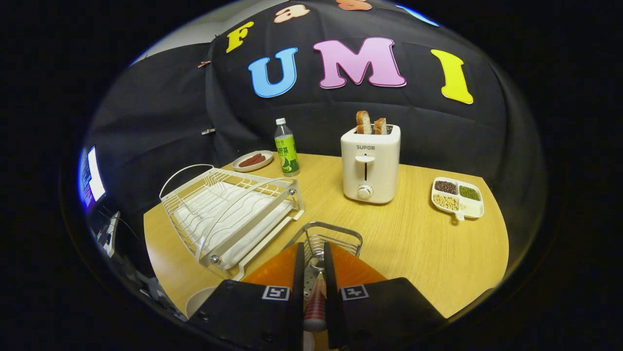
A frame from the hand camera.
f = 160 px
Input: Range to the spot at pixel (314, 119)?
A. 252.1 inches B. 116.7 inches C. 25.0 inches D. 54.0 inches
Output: C.
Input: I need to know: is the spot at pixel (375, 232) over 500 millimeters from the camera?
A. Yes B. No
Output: B.
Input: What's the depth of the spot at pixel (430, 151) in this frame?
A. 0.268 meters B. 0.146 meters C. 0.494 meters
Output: C.
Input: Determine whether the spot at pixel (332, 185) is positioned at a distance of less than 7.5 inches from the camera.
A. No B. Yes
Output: A.
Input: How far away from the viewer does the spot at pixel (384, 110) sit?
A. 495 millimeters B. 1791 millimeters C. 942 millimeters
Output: A.
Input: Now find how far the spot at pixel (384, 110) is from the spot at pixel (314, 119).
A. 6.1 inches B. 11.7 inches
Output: B.
